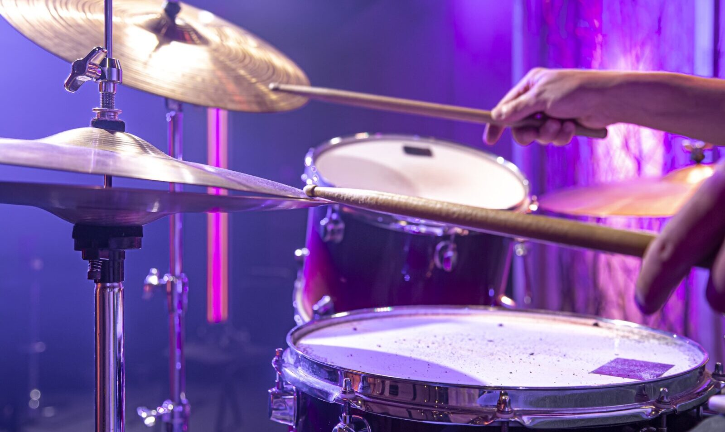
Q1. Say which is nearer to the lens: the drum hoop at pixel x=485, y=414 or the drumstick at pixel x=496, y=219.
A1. The drumstick

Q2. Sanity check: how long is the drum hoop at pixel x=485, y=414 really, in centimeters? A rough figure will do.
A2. About 38 cm

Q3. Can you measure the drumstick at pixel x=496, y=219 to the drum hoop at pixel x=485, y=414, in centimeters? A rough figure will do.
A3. About 21 cm

